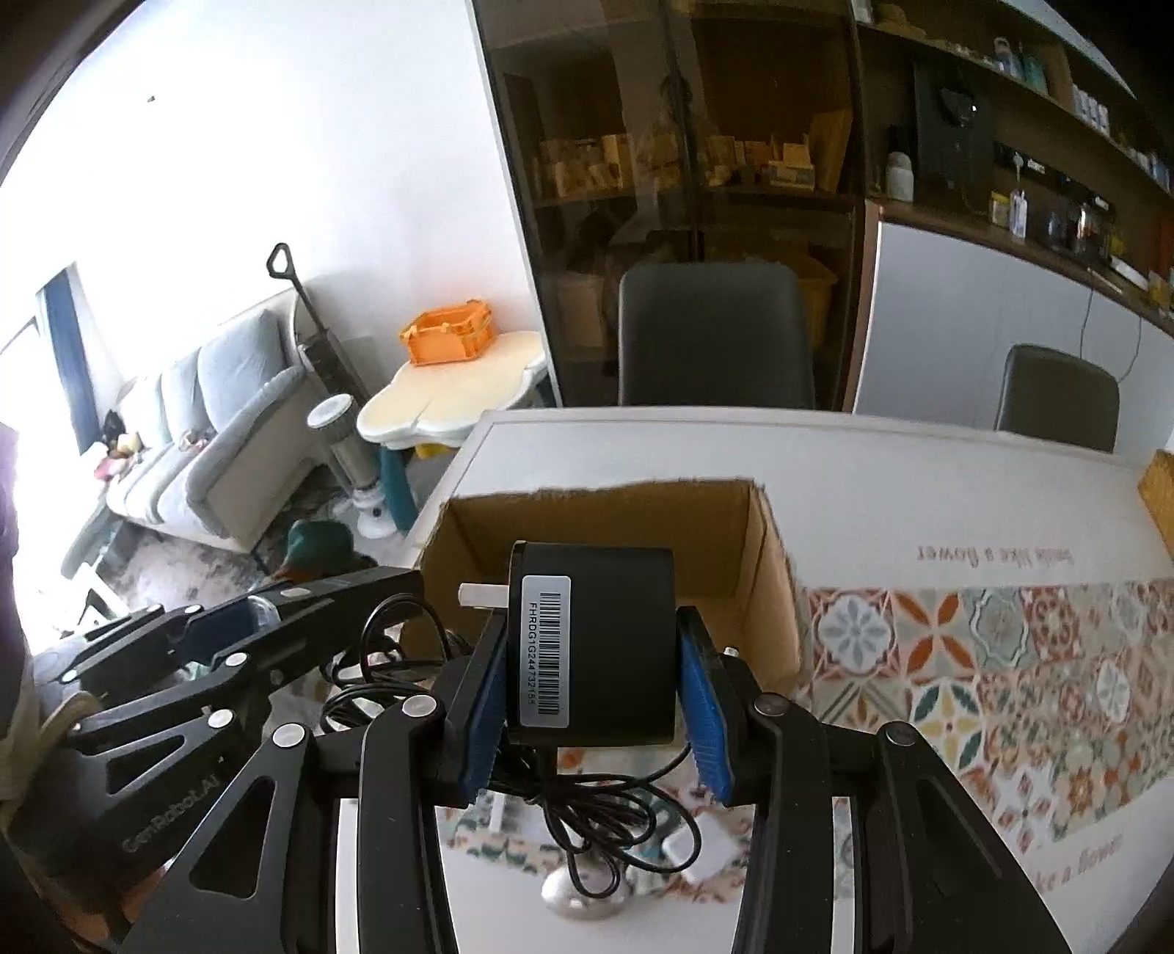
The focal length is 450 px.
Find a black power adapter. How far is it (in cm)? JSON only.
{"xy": [599, 646], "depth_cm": 10.3}
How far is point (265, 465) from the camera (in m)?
1.495
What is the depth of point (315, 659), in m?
0.121
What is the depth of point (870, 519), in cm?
44.6
